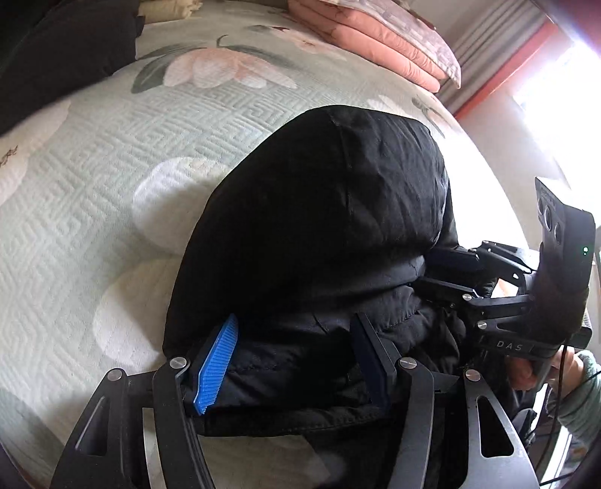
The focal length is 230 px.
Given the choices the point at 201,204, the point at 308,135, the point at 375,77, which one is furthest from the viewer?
the point at 375,77

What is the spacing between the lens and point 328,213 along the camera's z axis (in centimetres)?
9.5

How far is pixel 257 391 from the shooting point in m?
0.101

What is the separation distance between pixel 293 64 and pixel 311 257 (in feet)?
1.236

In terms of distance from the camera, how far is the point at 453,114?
3.424 ft

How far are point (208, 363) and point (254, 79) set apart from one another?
30.8 centimetres

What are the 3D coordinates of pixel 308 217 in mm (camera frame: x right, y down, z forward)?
(4, -16, 95)

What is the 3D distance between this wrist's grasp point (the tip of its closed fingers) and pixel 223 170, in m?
0.115

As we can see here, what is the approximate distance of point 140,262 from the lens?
0.109 metres

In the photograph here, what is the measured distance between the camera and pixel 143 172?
0.427ft

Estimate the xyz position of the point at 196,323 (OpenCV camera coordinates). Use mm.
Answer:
(-48, 32, 101)

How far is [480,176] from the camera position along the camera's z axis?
466 mm

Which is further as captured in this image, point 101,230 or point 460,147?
point 460,147

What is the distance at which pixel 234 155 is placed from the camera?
168 mm

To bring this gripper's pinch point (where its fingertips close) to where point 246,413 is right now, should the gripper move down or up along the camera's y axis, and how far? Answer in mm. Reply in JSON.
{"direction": "down", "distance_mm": 46}

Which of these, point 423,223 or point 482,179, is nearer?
point 423,223

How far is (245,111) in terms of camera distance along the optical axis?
19.7cm

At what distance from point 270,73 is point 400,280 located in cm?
31.1

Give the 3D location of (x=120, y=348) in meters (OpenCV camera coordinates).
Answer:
(-0.094, 0.049, 0.089)

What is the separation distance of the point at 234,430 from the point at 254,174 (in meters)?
0.124

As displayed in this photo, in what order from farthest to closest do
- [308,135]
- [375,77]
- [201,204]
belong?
[375,77] → [201,204] → [308,135]

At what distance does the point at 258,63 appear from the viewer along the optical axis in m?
0.257

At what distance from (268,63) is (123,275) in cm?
35.4

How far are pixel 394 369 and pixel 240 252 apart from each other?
0.257 feet

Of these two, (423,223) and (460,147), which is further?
(460,147)

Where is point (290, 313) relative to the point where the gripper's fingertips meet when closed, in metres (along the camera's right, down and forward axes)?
(-0.003, -0.007, -0.021)

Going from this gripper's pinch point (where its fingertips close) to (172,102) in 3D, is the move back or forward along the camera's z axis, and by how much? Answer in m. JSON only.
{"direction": "forward", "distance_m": 0.036}
